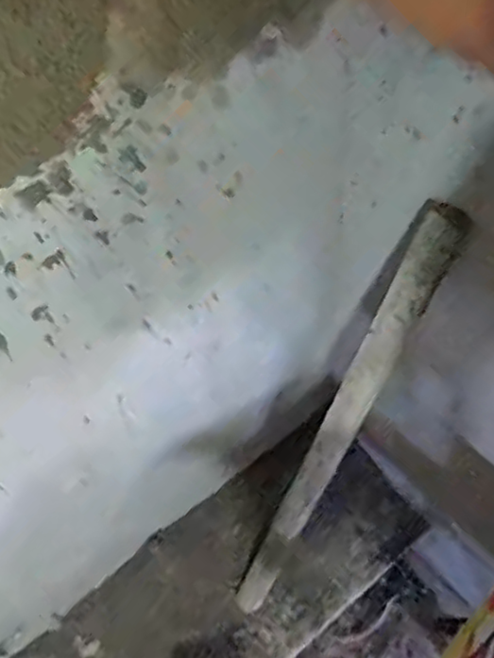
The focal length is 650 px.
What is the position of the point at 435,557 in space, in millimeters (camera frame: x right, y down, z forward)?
(633, 743, 2357)

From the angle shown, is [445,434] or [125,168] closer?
[125,168]

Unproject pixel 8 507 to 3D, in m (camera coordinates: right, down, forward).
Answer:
(-0.534, 0.384, 1.540)

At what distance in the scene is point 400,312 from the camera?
114.3 cm

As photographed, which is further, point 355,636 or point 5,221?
point 355,636

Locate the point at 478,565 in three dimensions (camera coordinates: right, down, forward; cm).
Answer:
(75.6, 74.9, 230.4)

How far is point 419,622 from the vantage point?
2.434 metres

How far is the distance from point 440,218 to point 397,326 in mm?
242

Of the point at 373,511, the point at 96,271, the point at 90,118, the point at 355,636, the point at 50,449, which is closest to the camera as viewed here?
the point at 90,118

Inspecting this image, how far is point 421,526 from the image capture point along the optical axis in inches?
91.01

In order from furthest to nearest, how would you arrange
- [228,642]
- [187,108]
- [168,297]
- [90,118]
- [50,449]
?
[228,642], [50,449], [168,297], [187,108], [90,118]

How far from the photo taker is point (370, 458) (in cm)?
227.3

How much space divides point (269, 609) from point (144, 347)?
1.165 m

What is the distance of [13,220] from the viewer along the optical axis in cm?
83.3

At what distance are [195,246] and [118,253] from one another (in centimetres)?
16.3

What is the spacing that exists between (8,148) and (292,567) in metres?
1.732

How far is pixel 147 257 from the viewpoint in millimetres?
1063

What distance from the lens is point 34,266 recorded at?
3.016 feet

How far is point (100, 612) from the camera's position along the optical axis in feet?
6.569

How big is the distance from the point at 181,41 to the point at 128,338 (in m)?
0.602

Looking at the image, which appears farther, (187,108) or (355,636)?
(355,636)

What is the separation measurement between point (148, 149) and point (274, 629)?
1.655 meters

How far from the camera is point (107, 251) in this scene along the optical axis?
98.6cm
